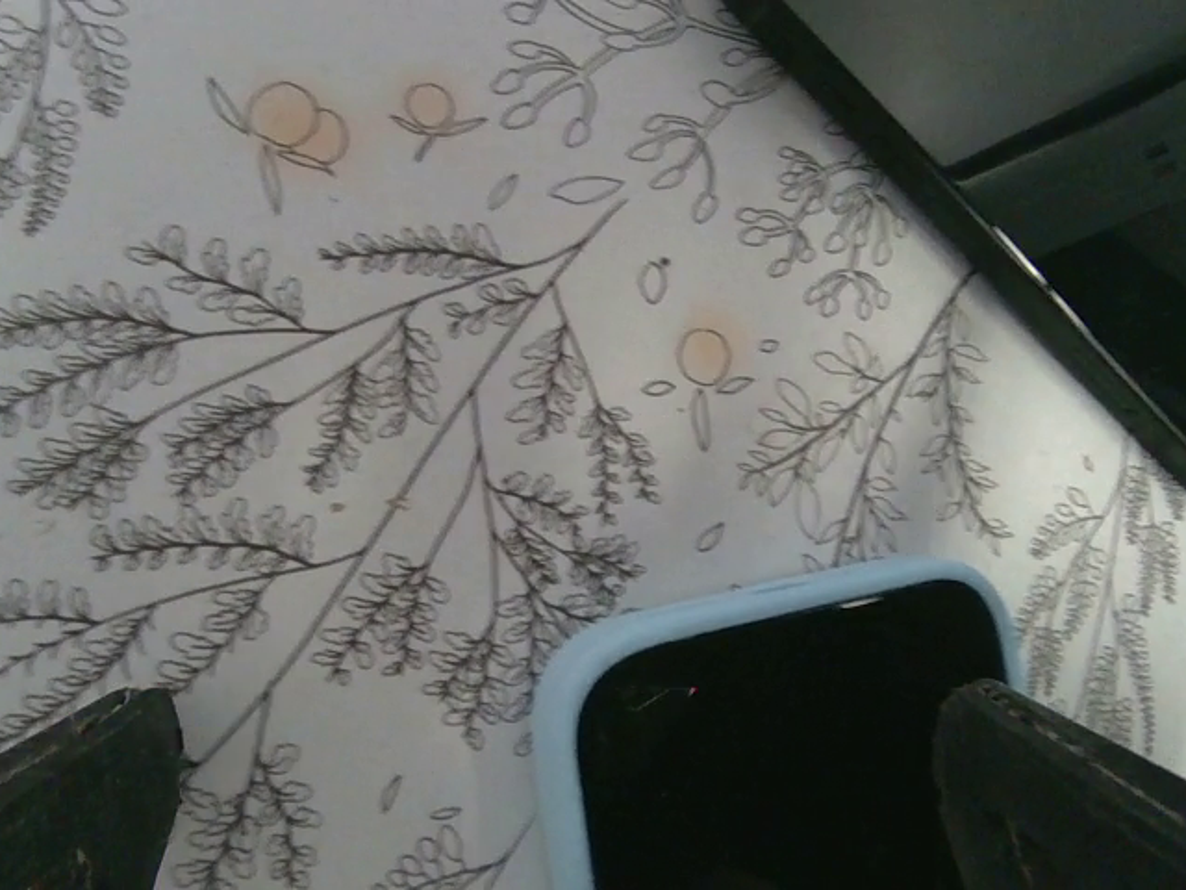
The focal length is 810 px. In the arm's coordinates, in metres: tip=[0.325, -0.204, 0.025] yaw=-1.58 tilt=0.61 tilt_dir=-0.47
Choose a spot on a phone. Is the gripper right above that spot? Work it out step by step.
Phone: at (1088, 143)
Spot straight below the gripper: (518, 702)
Error right in the image ≈ 0.105 m
Error up in the image ≈ 0.091 m
Image right, in the arm's axes = (cos(yaw), sin(yaw)) = (cos(-1.58), sin(-1.58)) = (-0.009, -1.000)
Image up, in the arm's axes = (-sin(yaw), cos(yaw)) = (1.000, -0.009)
Move = error right × image right + error up × image up = 0.105 × (-0.009, -1.000) + 0.091 × (1.000, -0.009) = (0.090, -0.106) m
Goal = tip + move = (0.325, -0.204) + (0.090, -0.106) = (0.415, -0.310) m
Length of the move = √(0.090² + (-0.106)²) = 0.139 m
Lined up (within 0.02 m)? 0.139 ≥ 0.02, so no
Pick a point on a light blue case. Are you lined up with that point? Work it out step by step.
Light blue case: at (625, 635)
Spot straight below the gripper: (518, 702)
Error right in the image ≈ 0.014 m
Error up in the image ≈ 0.009 m
Image right, in the arm's axes = (cos(yaw), sin(yaw)) = (cos(-1.58), sin(-1.58)) = (-0.009, -1.000)
Image up, in the arm's axes = (-sin(yaw), cos(yaw)) = (1.000, -0.009)
Move = error right × image right + error up × image up = 0.014 × (-0.009, -1.000) + 0.009 × (1.000, -0.009) = (0.009, -0.014) m
Goal = tip + move = (0.325, -0.204) + (0.009, -0.014) = (0.334, -0.218) m
Length of the move = √(0.009² + (-0.014)²) = 0.017 m
Lined up (within 0.02 m)? 0.017 < 0.02, so yes
